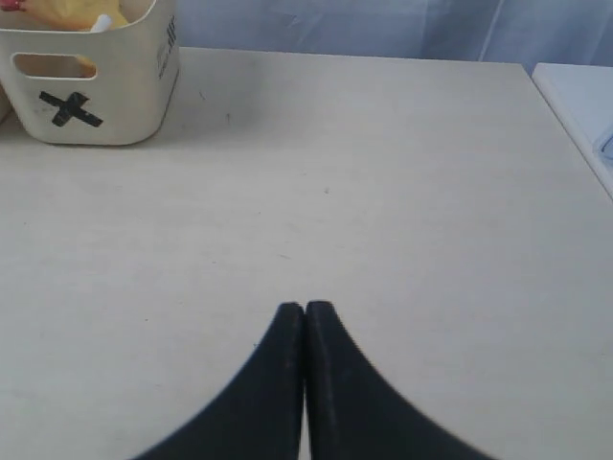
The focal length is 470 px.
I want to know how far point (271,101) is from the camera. 63.5 cm
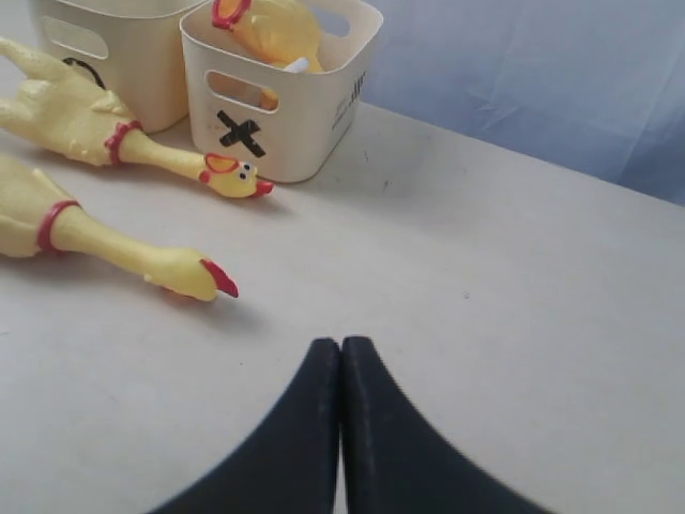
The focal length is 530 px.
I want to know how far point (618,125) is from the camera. 77.7 cm
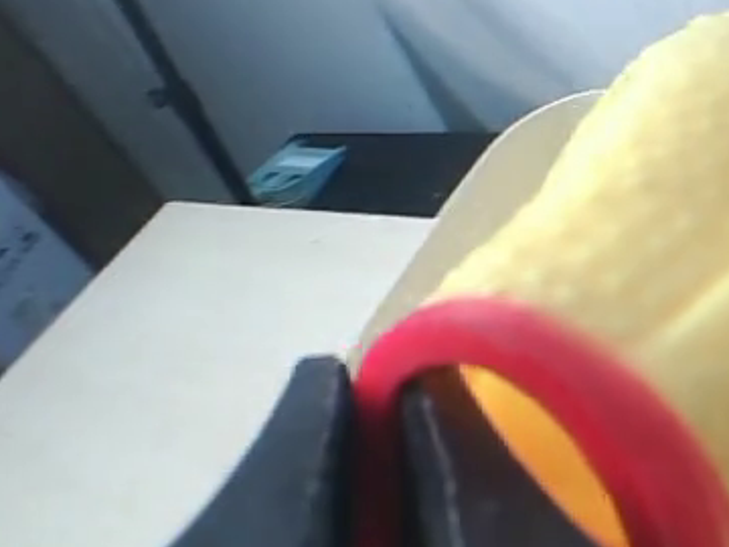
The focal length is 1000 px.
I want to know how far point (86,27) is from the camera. 155.2 cm
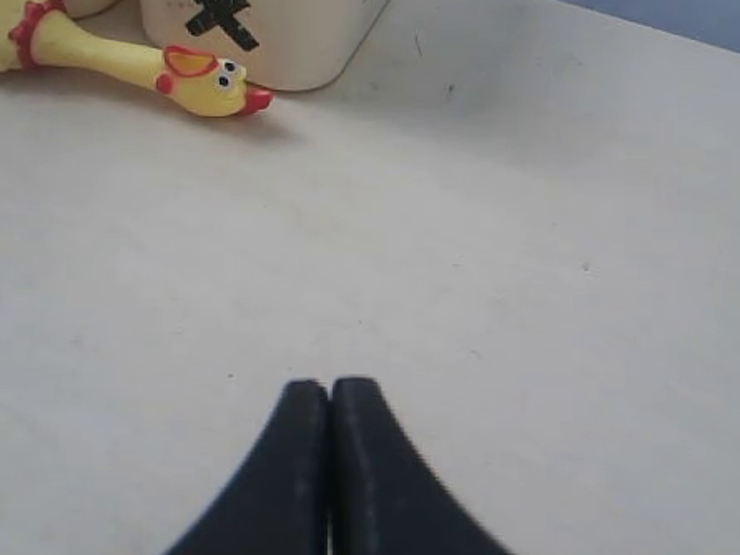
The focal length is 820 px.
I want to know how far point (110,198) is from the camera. 48.2 cm
